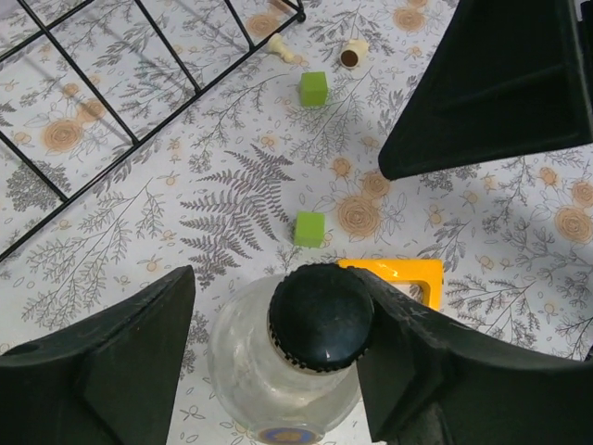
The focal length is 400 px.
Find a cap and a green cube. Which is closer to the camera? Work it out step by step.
Cap: pixel (321, 300), depth ≈ 10.6 cm
Green cube: pixel (313, 88), depth ≈ 41.6 cm
Compare the depths: 10.6 < 41.6
Closer to the camera: cap
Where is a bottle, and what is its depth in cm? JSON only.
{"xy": [289, 340], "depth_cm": 10.7}
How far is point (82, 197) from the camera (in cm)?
38.7
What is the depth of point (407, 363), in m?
0.084
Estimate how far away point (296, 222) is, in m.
0.361
